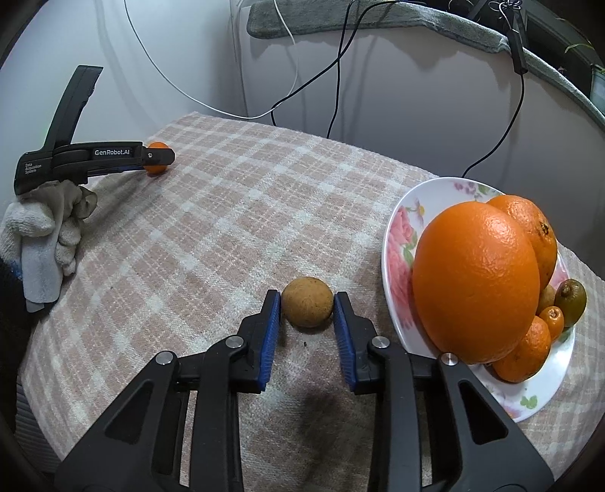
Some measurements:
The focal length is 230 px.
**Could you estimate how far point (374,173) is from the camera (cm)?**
around 20.9 cm

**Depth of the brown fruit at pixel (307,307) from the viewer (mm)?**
around 111 mm

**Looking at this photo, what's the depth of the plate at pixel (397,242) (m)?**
around 0.123 m

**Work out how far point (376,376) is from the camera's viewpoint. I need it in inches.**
around 2.6 in

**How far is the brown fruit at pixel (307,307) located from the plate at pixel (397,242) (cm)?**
around 6.1 cm

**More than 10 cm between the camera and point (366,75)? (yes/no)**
yes

